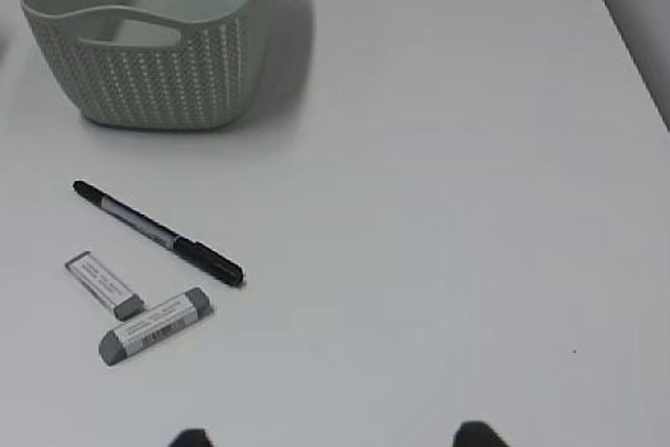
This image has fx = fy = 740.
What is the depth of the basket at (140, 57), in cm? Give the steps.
True span ≈ 13.7 cm
Edges: (46, 58), (262, 58)
Span in the image = 262 − 46 = 216 px
Depth = focal length × true span ÷ span in the image = 740 × 13.7 ÷ 216 = 46.9 cm
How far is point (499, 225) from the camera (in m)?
0.473
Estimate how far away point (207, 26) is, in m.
0.453
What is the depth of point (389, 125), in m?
0.533
